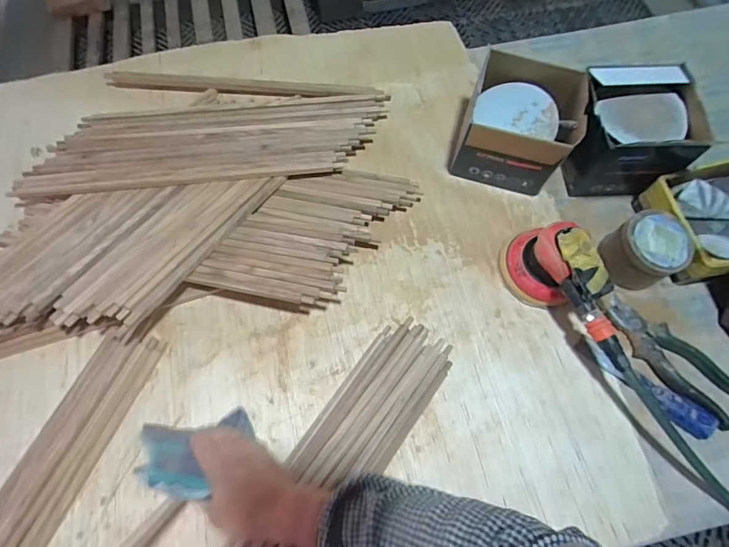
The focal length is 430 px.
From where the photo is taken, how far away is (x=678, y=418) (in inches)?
19.25

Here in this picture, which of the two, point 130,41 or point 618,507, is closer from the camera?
point 618,507

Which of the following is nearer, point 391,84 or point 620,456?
point 620,456

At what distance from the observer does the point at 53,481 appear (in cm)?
46.1

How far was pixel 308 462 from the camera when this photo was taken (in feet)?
1.567

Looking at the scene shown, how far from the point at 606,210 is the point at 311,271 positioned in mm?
450

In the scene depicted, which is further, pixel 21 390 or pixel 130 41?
pixel 130 41

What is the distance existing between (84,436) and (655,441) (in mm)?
646

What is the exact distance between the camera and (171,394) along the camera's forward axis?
0.513 m

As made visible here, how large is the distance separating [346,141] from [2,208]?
1.584 ft

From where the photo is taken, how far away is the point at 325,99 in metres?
0.655

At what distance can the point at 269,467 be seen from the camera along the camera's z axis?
16.00 inches

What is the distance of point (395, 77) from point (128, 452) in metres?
0.633

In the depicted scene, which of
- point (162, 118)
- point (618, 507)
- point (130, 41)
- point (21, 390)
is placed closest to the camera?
point (618, 507)

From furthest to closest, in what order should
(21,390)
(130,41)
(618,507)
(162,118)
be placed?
(130,41) > (162,118) > (21,390) > (618,507)

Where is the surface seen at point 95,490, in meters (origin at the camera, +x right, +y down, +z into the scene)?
(-0.293, 0.236, 0.470)

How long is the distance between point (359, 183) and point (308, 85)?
20.9 cm

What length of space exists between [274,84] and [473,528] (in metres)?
0.644

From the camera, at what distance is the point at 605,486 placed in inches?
18.46

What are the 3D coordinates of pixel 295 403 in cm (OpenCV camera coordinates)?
(-8.2, 15.4, 51.0)

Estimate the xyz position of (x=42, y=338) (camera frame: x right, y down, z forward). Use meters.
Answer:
(-0.393, 0.079, 0.526)

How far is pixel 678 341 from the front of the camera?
52.2cm

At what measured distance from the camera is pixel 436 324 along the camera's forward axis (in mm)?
548
